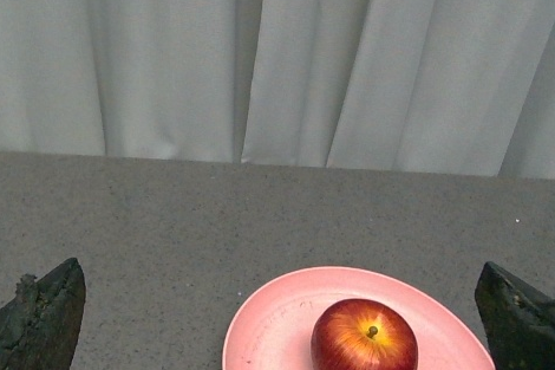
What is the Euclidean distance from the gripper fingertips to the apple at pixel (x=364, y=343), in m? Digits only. 0.27
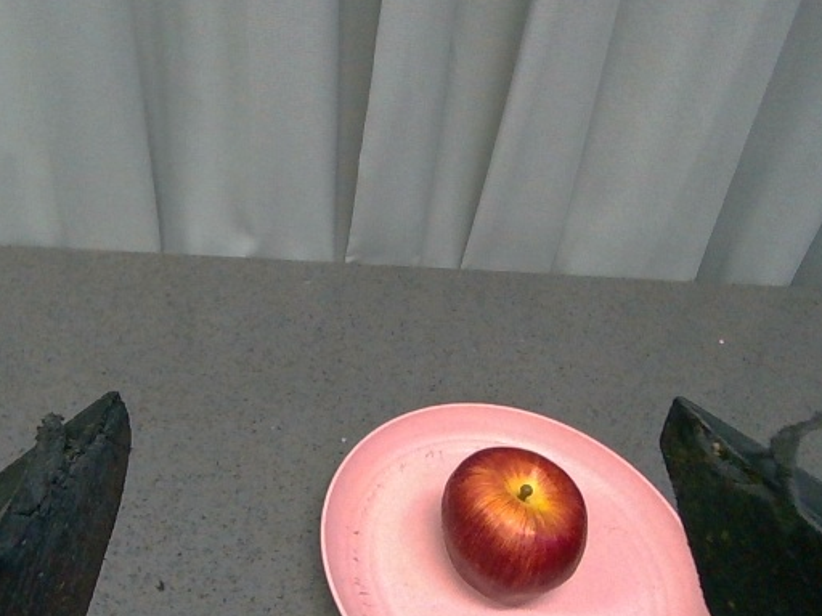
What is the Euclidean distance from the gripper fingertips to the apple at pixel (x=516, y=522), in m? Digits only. 0.27
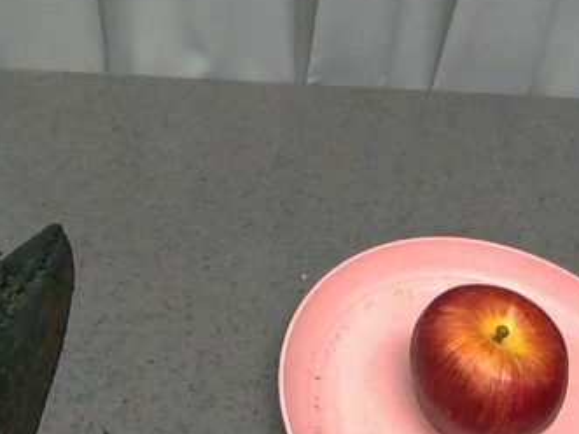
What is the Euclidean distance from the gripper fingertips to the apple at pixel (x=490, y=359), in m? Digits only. 0.27
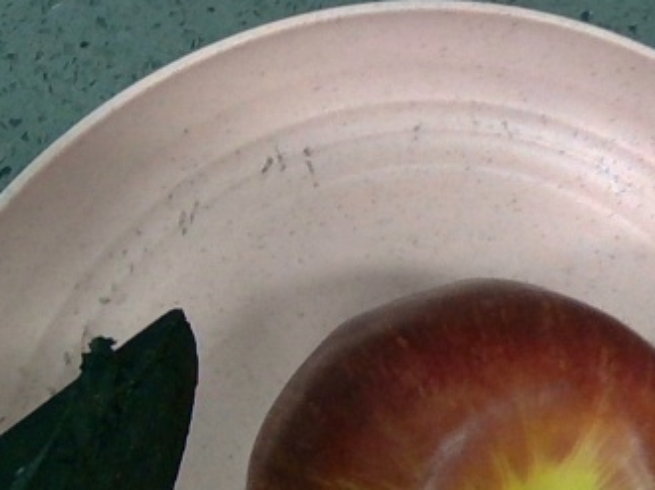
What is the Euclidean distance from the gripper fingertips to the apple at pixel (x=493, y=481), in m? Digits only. 0.02
